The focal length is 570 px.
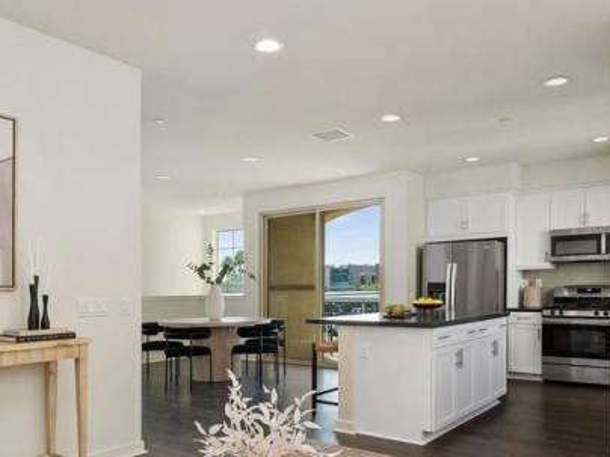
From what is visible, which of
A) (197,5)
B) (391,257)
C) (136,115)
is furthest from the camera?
(391,257)

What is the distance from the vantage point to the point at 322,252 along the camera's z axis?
337 inches

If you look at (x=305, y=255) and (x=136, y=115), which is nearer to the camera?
(x=136, y=115)

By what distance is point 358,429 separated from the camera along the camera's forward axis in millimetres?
4406

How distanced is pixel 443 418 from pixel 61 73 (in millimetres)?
3600

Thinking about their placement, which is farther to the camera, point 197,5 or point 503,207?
point 503,207

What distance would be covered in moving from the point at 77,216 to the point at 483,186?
5413 mm

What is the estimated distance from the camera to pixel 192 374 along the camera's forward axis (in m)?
6.70

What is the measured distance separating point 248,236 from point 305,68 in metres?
5.33

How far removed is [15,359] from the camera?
112 inches

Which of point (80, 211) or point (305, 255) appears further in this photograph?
point (305, 255)

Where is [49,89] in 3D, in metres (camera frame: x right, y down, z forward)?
(-1.56, -0.83, 3.56)

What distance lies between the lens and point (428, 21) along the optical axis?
3.46 meters

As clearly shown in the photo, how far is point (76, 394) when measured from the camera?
134 inches

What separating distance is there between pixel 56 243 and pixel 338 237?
5353 mm

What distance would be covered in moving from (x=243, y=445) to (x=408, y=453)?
2290 millimetres

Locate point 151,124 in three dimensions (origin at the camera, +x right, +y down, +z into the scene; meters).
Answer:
(-1.46, -0.97, 5.53)

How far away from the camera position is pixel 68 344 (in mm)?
3076

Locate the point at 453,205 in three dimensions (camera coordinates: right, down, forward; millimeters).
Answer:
(1994, -278, 7711)

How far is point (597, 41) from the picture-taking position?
3739 mm

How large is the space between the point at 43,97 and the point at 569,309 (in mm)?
5982

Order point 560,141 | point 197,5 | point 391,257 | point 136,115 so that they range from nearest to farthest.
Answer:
point 197,5 → point 136,115 → point 560,141 → point 391,257

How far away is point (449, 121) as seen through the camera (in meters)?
5.49
